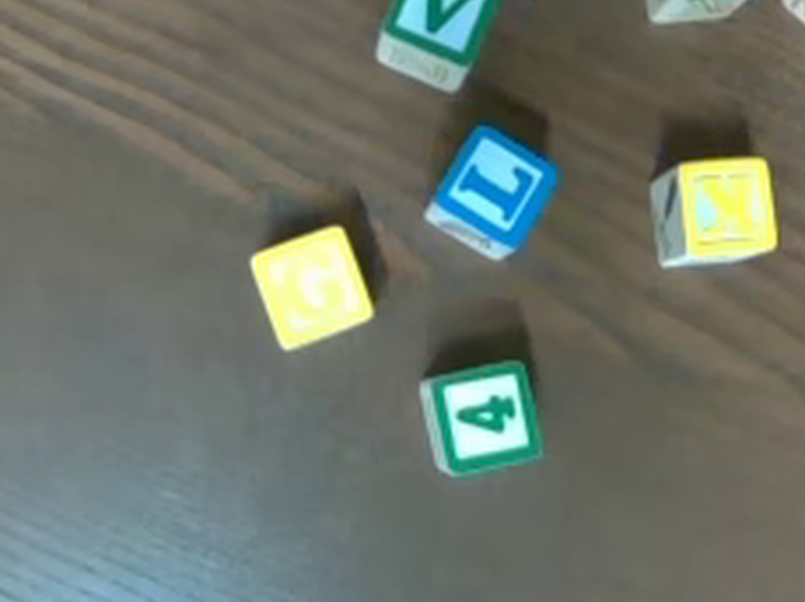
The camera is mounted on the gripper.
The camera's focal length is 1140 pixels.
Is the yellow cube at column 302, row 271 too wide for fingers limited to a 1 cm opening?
yes
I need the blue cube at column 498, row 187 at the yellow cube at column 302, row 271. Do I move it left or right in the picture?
left
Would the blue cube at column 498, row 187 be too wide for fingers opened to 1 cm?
yes
